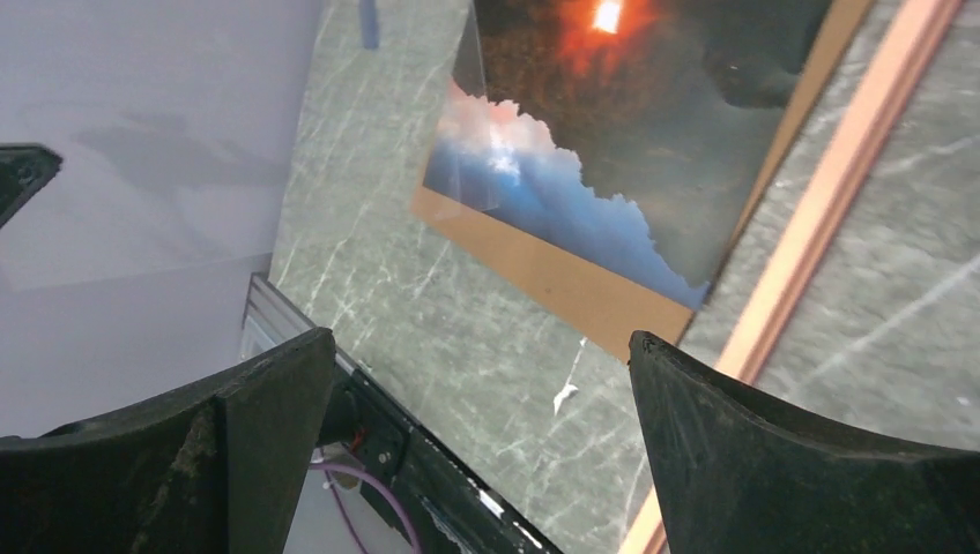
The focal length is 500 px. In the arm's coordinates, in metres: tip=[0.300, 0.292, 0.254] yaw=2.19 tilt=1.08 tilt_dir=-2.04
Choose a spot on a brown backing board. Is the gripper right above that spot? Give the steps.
Brown backing board: at (913, 28)
Where the gripper would land: (730, 308)
Error right in the picture ≈ 0.096 m
Error up in the picture ≈ 0.147 m
Picture right, in the arm's axes = (cos(yaw), sin(yaw)) = (cos(2.19), sin(2.19)) = (-0.580, 0.814)
Picture up, in the arm's axes = (-sin(yaw), cos(yaw)) = (-0.814, -0.580)
Move = error right × picture right + error up × picture up = 0.096 × (-0.580, 0.814) + 0.147 × (-0.814, -0.580) = (-0.175, -0.007) m
Target = tip + move = (0.300, 0.292) + (-0.175, -0.007) = (0.125, 0.285) m
Length of the move = √((-0.175)² + (-0.007)²) = 0.175 m
Lined up (within 0.02 m)? 0.175 ≥ 0.02, so no
